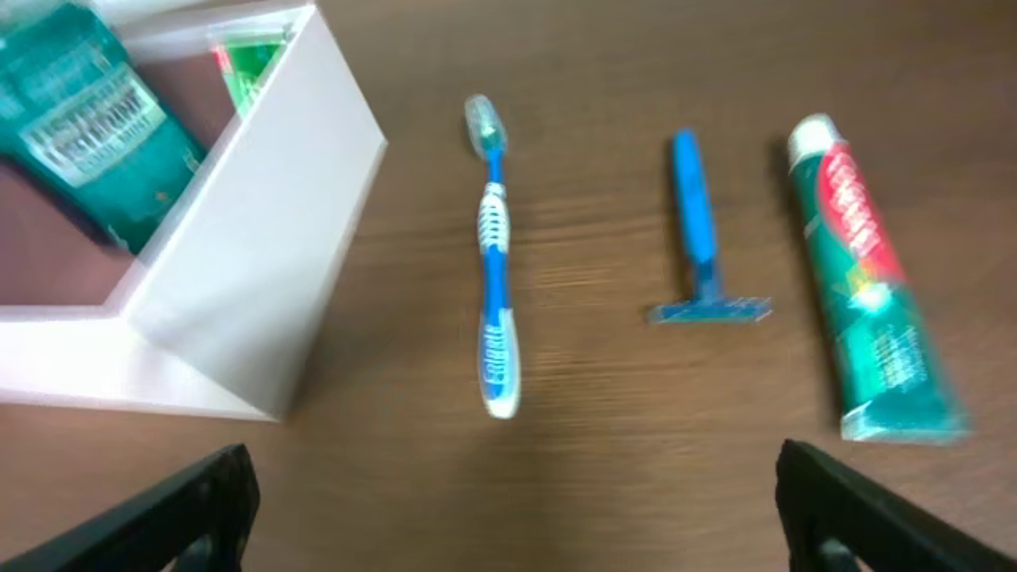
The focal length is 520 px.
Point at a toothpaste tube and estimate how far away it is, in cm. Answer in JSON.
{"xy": [901, 405], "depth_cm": 17.4}
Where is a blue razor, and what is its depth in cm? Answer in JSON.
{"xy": [707, 309], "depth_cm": 21.0}
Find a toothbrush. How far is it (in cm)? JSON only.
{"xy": [499, 343], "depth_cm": 22.1}
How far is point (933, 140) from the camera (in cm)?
24.3
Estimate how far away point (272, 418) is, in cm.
23.5
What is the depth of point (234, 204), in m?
0.209
